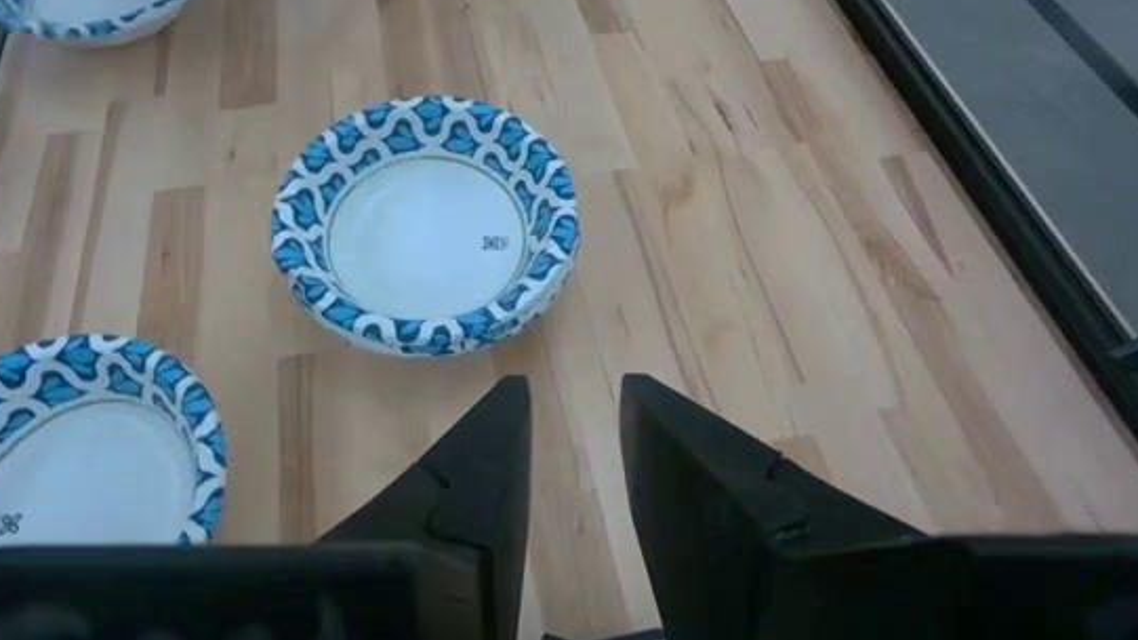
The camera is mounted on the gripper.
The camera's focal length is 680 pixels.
I'd like to know the width of the bowl at pixel (425, 203).
[A] 4.7 inches
[B] 7.1 inches
[C] 10.8 inches
[D] 16.4 inches
Answer: [B]
